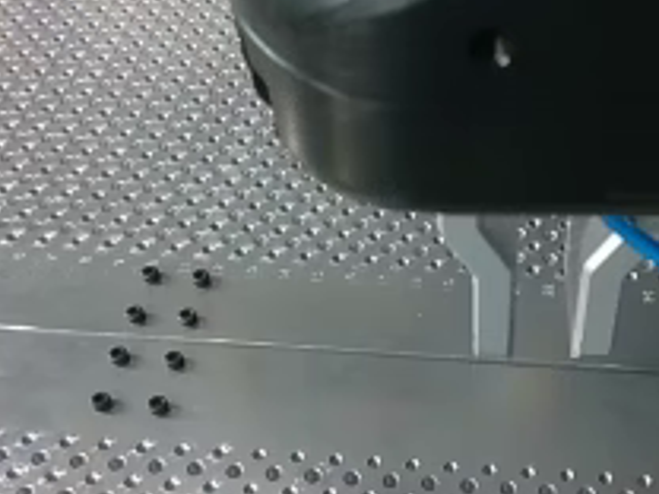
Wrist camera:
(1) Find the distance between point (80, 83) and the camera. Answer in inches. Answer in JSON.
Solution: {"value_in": 29}
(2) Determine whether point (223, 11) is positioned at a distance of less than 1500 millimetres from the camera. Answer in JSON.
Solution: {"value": true}
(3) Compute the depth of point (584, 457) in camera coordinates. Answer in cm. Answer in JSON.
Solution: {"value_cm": 48}
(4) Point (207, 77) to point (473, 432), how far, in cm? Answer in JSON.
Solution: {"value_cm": 35}
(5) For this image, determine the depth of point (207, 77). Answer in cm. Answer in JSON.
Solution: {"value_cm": 73}
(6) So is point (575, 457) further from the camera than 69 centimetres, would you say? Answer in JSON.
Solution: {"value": false}
